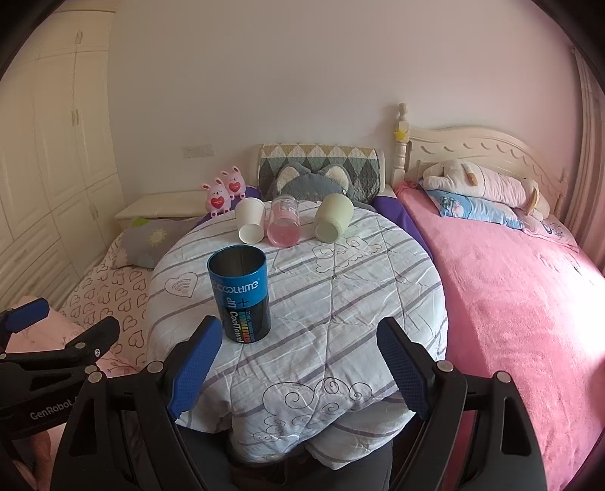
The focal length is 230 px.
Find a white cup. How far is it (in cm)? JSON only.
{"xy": [250, 208], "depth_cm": 49.4}
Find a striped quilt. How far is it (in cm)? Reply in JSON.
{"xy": [316, 384], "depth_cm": 24.0}
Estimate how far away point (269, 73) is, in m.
1.08
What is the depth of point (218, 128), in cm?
132.9
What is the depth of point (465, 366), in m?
0.44
